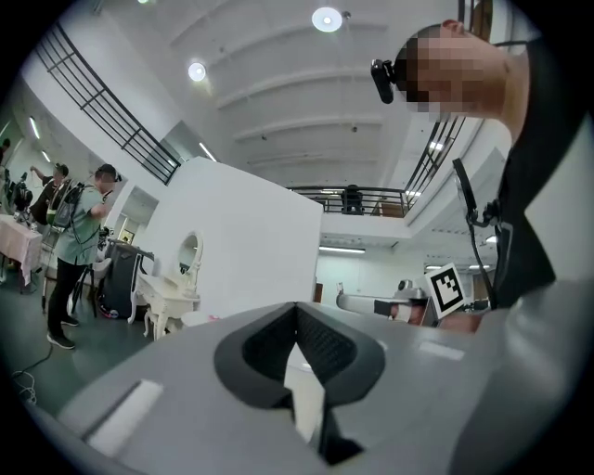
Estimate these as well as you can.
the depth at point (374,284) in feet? 11.4 ft
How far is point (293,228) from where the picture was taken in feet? 4.9 ft
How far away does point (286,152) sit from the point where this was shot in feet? 17.4 ft
